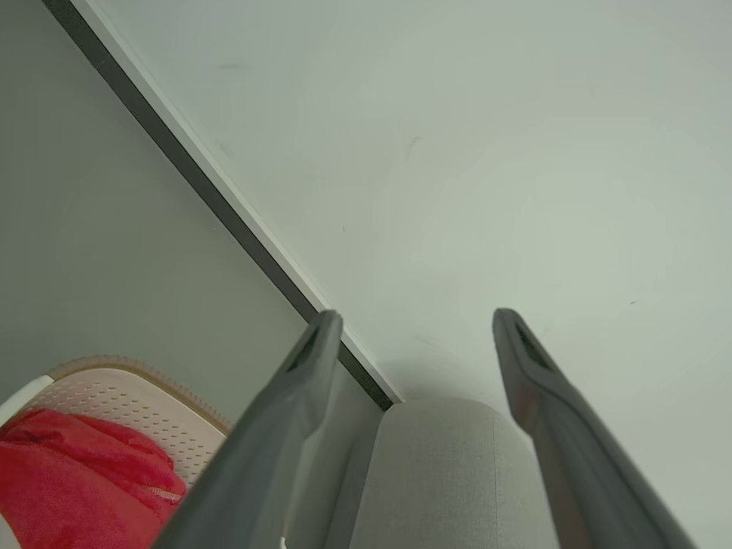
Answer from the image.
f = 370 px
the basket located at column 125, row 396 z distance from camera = 39 cm
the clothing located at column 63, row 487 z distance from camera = 34 cm
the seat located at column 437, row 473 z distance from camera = 57 cm
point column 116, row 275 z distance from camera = 52 cm
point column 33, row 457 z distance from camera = 34 cm
